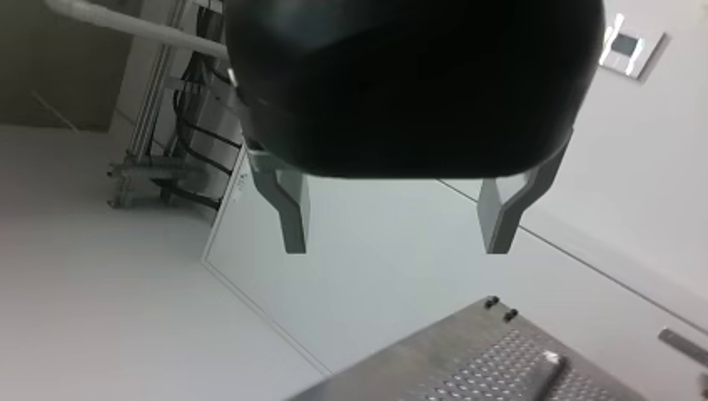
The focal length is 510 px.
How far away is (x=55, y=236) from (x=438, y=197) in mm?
1178

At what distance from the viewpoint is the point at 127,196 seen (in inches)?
75.65

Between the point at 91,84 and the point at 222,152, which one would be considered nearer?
the point at 222,152

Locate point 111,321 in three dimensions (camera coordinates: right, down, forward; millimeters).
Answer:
(-654, 277, 1340)

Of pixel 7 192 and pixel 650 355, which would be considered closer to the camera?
pixel 650 355

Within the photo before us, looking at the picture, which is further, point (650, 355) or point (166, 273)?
point (166, 273)

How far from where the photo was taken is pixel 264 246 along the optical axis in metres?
1.623

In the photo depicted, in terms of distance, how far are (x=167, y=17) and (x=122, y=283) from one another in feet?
3.095

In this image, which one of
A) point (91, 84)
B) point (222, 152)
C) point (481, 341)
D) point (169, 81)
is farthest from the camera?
point (91, 84)

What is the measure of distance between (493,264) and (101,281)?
3.602 ft

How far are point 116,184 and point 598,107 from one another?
5.352 ft

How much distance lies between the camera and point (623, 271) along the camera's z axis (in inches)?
43.37

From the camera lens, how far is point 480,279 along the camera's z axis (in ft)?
4.036

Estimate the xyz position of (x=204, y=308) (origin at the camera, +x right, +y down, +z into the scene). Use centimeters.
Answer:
(-47.8, 28.3, 156.4)

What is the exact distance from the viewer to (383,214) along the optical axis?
136.7 cm

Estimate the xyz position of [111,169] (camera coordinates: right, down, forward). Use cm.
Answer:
(-88.9, -16.7, 182.0)

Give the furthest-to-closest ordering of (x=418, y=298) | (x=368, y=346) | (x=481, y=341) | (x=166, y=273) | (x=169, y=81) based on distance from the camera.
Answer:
(x=169, y=81) > (x=166, y=273) > (x=368, y=346) > (x=418, y=298) > (x=481, y=341)

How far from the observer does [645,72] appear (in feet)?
3.834

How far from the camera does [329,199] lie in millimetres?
1465

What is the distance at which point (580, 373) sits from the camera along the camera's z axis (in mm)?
625

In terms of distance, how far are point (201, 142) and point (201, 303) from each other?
0.730m

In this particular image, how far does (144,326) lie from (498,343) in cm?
108.3

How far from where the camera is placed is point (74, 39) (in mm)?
2090
